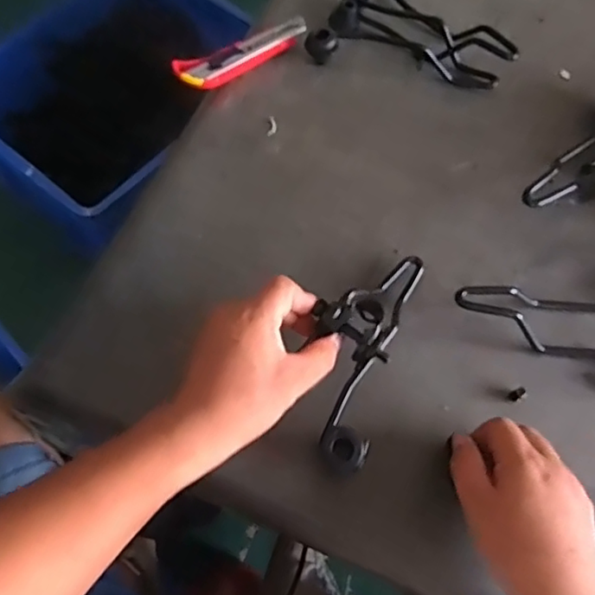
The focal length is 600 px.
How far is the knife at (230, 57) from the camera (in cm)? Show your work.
Edges: (175, 75), (306, 29)
Physical size parallel to the image plane ≈ 14.9 cm
Size in the image = √((306 - 175)² + (75 - 29)²) = 139 px
Depth = focal length · physical size / size in the image = 600 · 14.9 / 139 = 64.3 cm
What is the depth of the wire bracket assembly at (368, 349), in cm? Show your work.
Edges: (407, 256), (341, 473)
Physical size parallel to the image plane ≈ 17.8 cm
Size in the image = √((407 - 341)² + (473 - 256)²) = 227 px
Depth = focal length · physical size / size in the image = 600 · 17.8 / 227 = 47.0 cm
